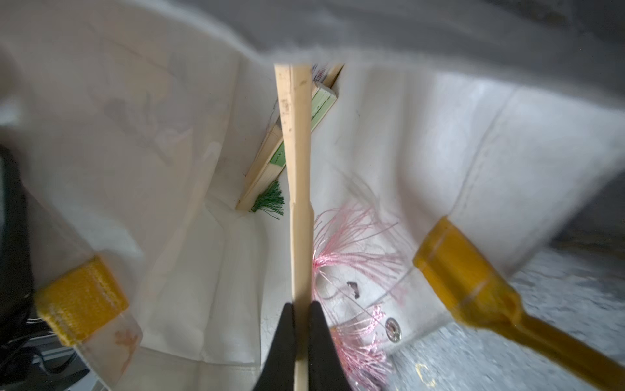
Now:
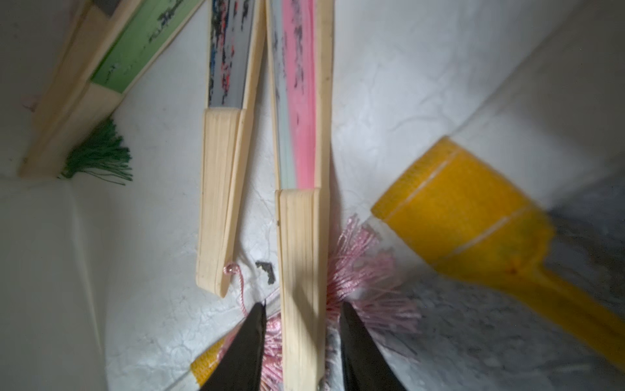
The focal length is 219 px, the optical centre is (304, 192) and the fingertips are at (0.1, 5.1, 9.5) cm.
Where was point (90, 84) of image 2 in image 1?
[268, 164]
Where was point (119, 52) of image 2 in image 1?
[283, 147]
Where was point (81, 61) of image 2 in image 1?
[267, 153]
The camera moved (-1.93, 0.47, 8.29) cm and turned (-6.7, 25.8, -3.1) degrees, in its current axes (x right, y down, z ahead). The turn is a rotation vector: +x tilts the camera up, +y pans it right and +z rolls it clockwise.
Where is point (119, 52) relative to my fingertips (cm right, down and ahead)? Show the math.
In image 1: (283, 147)
Lens distortion: small, but non-square pixels can throw off triangulation
Depth ≈ 15.6 cm
Right of the camera ≈ -13.2 cm
Down from the camera ≈ -9.3 cm
From the fingertips = (right, down, depth) - fingertips = (-13.2, -9.3, 15.6) - (0.1, 5.1, 9.5) = (-13.3, -14.4, 6.1) cm
Is that point where the fingertips would close? no
